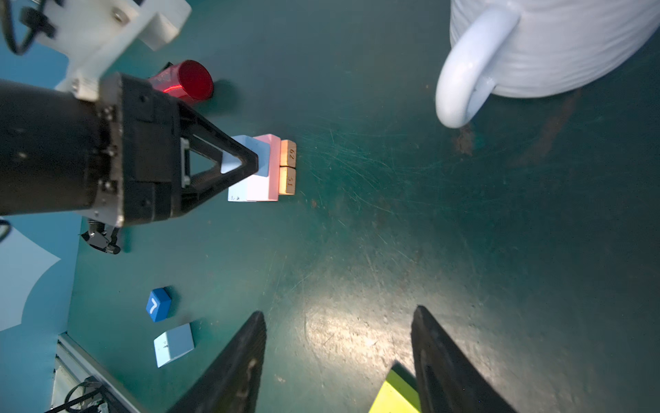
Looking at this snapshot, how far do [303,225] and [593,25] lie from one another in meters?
0.214

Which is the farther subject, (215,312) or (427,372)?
(215,312)

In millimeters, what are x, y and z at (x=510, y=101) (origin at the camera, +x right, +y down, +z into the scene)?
(120, -55, 155)

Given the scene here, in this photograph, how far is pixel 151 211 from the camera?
11.9cm

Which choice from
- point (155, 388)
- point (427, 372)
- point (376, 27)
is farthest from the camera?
point (155, 388)

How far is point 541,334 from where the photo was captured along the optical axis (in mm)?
137

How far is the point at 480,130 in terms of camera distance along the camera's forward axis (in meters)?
0.163

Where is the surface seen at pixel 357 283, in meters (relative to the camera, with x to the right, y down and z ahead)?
(0.022, 0.074, 0.196)

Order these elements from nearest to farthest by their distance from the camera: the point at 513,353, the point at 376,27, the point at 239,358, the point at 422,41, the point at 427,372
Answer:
the point at 239,358, the point at 427,372, the point at 513,353, the point at 422,41, the point at 376,27

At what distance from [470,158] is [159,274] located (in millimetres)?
432

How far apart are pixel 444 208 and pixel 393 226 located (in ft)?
0.130

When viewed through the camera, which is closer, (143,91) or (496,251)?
(143,91)

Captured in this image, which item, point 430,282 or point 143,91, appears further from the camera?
point 430,282

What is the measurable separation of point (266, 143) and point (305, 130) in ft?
0.140

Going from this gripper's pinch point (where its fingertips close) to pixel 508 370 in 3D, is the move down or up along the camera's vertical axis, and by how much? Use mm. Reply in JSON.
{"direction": "down", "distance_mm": 54}

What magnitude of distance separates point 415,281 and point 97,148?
20.5 cm

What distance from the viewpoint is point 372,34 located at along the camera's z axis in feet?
0.695

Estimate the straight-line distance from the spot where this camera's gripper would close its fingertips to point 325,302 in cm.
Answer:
12.4

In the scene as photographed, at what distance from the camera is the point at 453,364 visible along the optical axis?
0.075 m

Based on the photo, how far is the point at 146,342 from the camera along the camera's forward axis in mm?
354

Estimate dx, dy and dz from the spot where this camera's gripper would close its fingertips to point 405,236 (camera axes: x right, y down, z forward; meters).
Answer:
(0.058, -0.016, 0.086)

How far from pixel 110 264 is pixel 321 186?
0.486m

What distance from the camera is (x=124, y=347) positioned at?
386 mm

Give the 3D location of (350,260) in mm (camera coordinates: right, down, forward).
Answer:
(16, 57, 202)

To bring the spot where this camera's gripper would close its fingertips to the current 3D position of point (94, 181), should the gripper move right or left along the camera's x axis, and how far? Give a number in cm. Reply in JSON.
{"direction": "left", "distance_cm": 11.7}

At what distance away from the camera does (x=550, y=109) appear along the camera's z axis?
0.475 ft

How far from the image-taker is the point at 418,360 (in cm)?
9.4
